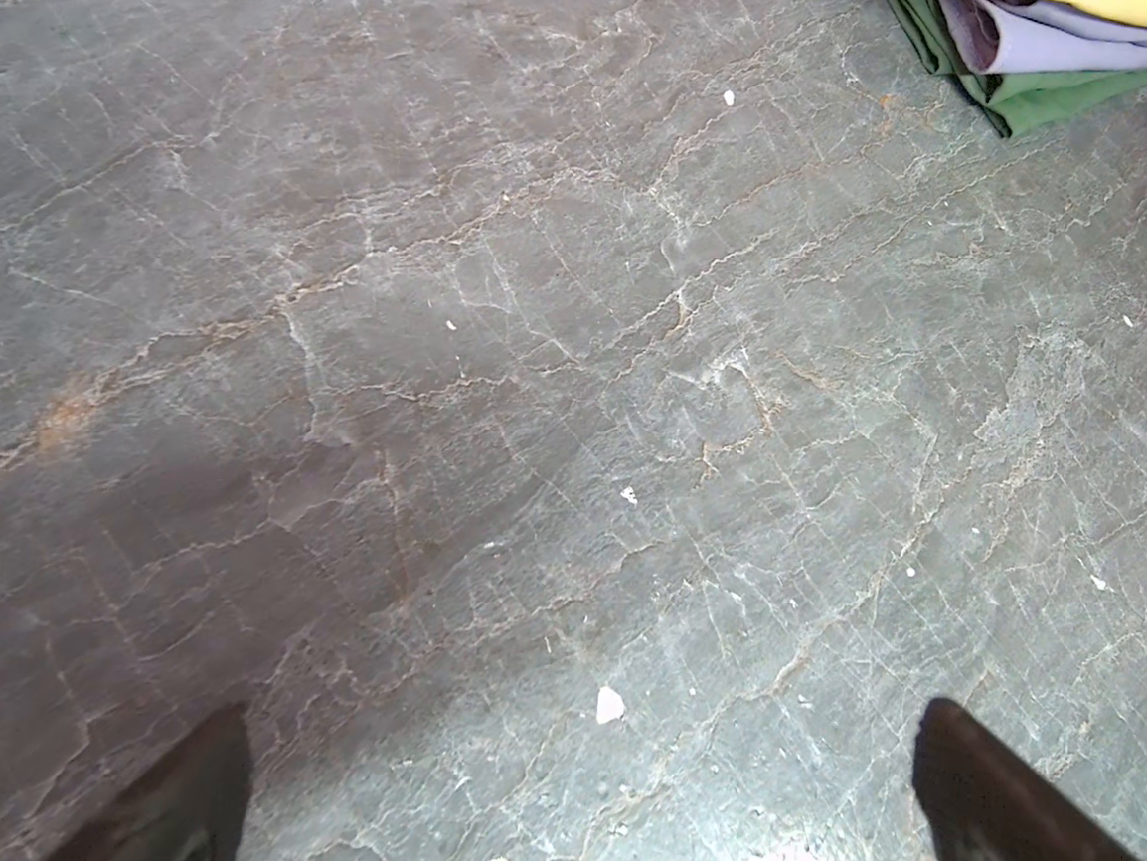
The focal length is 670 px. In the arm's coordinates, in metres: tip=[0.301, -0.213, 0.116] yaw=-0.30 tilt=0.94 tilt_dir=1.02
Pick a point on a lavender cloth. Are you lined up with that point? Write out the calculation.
Lavender cloth: pixel (1019, 33)
Spot straight below the gripper: (463, 711)
Offset right in the image ≈ 0.245 m
Offset up in the image ≈ 0.278 m
Image right, in the arm's axes = (cos(yaw), sin(yaw)) = (cos(-0.30), sin(-0.30)) = (0.955, -0.296)
Image up, in the arm's axes = (-sin(yaw), cos(yaw)) = (0.296, 0.955)
Move = offset right * image right + offset up * image up = 0.245 * (0.955, -0.296) + 0.278 * (0.296, 0.955) = (0.316, 0.193) m
Target = tip + move = (0.301, -0.213) + (0.316, 0.193) = (0.617, -0.020) m
Distance to move = sqrt(0.316^2 + 0.193^2) = 0.370 m
Lined up (within 0.02 m)? 0.370 >= 0.02, so no
